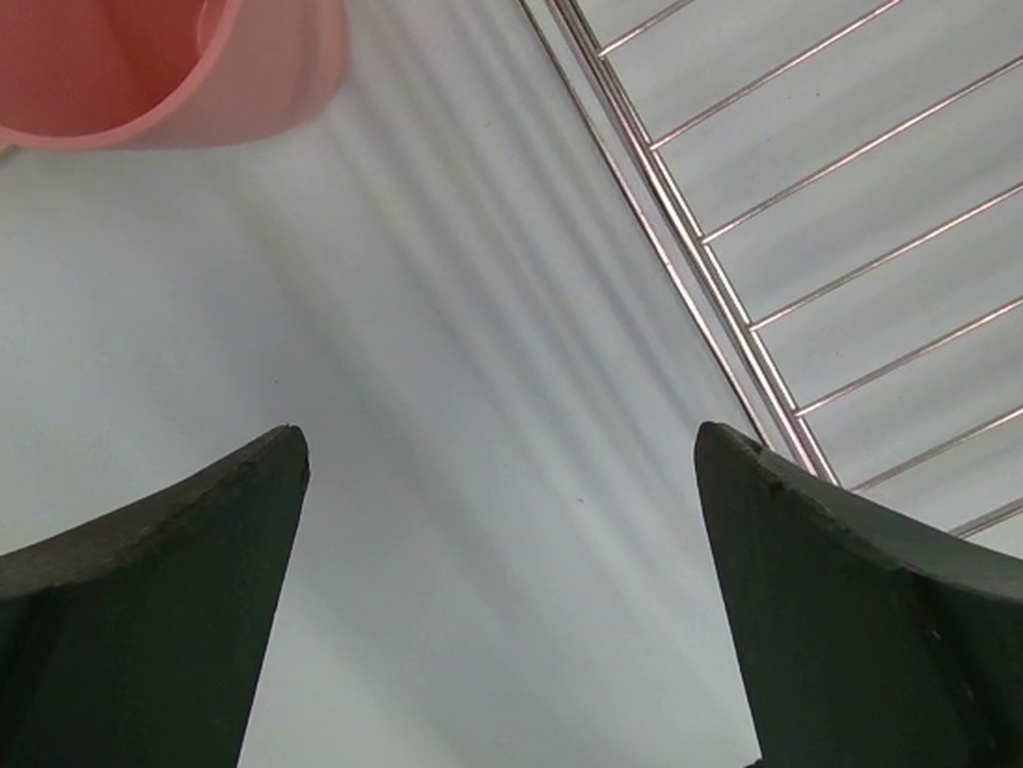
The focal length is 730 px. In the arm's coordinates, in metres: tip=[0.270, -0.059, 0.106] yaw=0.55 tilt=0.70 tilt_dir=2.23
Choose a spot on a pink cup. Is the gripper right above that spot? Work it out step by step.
Pink cup: at (112, 15)
Spot straight below the gripper: (530, 355)
Gap right in the image ≈ -0.109 m
Gap up in the image ≈ 0.101 m
Image right, in the arm's axes = (cos(yaw), sin(yaw)) = (cos(0.55), sin(0.55)) = (0.853, 0.523)
Image up, in the arm's axes = (-sin(yaw), cos(yaw)) = (-0.523, 0.853)
Move = gap right * image right + gap up * image up = -0.109 * (0.853, 0.523) + 0.101 * (-0.523, 0.853) = (-0.146, 0.029) m
New position = tip + move = (0.270, -0.059) + (-0.146, 0.029) = (0.124, -0.030) m
Length of the move = sqrt((-0.146)^2 + 0.029^2) = 0.149 m
Lined up (within 0.02 m)? 0.149 >= 0.02, so no
